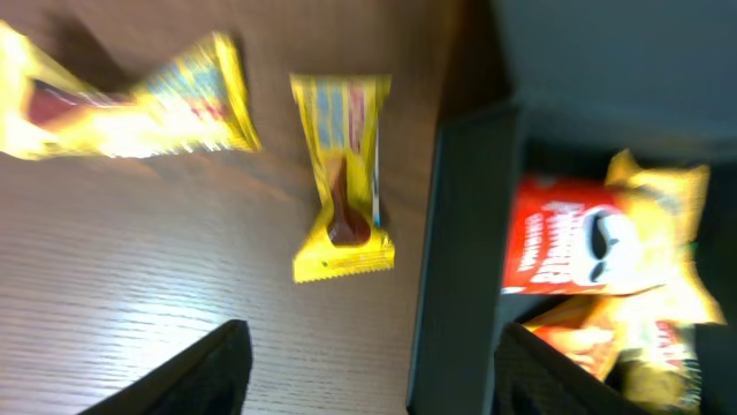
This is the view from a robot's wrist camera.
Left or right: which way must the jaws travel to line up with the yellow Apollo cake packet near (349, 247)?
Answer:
left
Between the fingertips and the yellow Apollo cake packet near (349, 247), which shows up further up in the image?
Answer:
the yellow Apollo cake packet near (349, 247)
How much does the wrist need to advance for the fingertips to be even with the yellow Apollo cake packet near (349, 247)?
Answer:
93mm
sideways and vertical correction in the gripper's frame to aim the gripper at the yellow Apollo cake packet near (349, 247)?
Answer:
left 10mm; down 31mm
